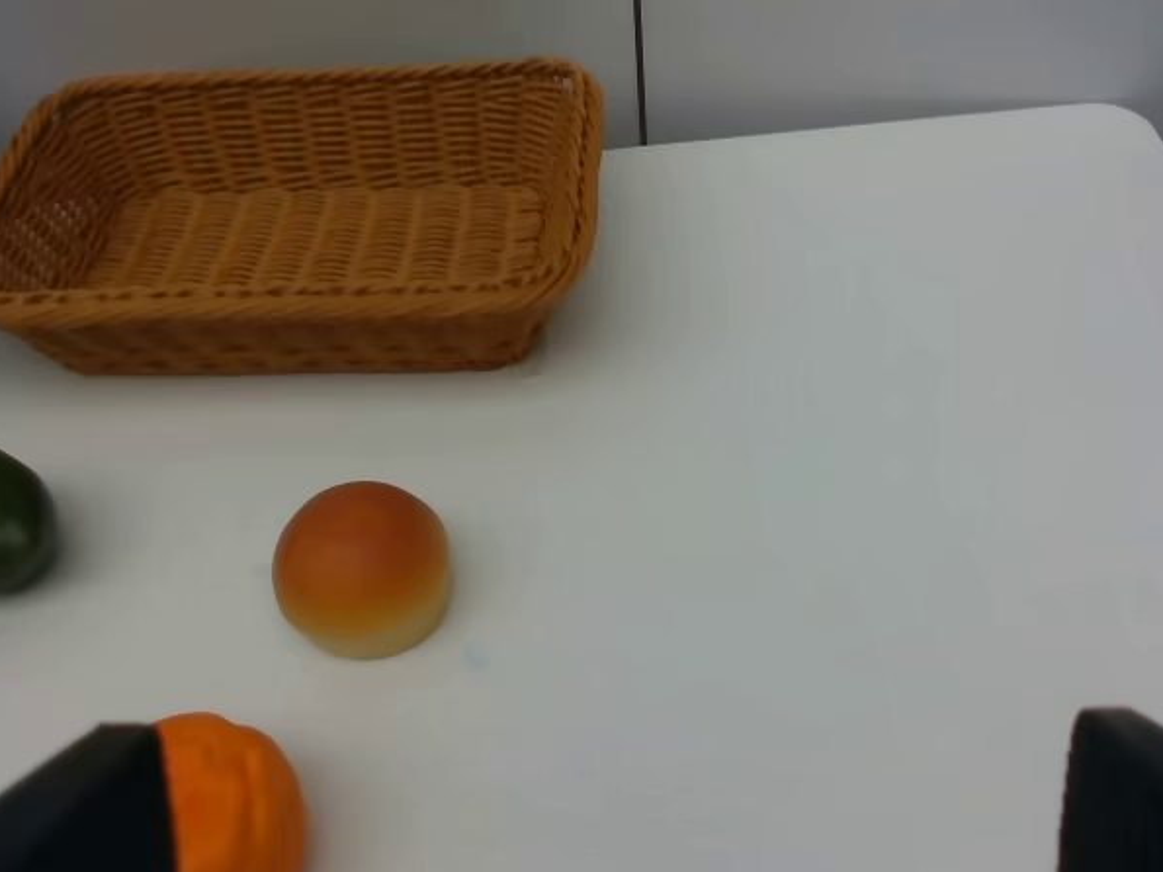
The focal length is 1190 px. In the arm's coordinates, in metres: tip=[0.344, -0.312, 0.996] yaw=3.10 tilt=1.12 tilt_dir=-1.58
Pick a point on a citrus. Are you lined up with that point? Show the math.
Citrus: pixel (239, 831)
Where the gripper would land, going straight down: below the image
Error right in the image ≈ -0.110 m
Error up in the image ≈ 0.096 m
Image right, in the arm's axes = (cos(yaw), sin(yaw)) = (cos(3.10), sin(3.10)) = (-0.999, 0.042)
Image up, in the arm's axes = (-sin(yaw), cos(yaw)) = (-0.042, -0.999)
Move = error right × image right + error up × image up = -0.110 × (-0.999, 0.042) + 0.096 × (-0.042, -0.999) = (0.106, -0.101) m
Target = tip + move = (0.344, -0.312) + (0.106, -0.101) = (0.450, -0.413) m
Distance to move = √(0.106² + (-0.101)²) = 0.146 m
Lined up (within 0.02 m)? 0.146 ≥ 0.02, so no
